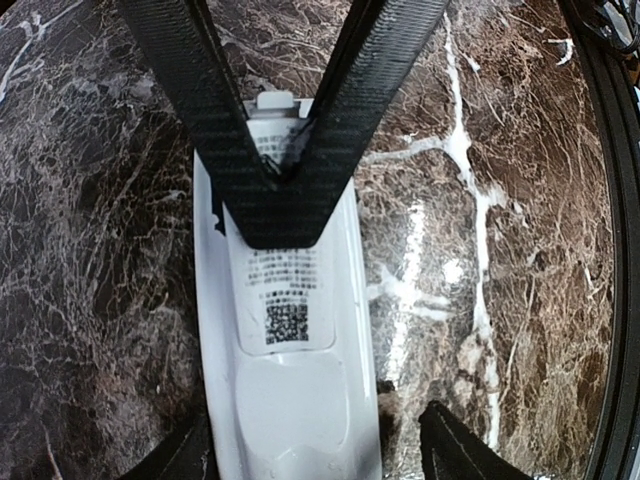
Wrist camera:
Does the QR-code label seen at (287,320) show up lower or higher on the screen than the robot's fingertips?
Higher
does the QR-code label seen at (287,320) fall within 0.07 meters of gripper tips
Yes
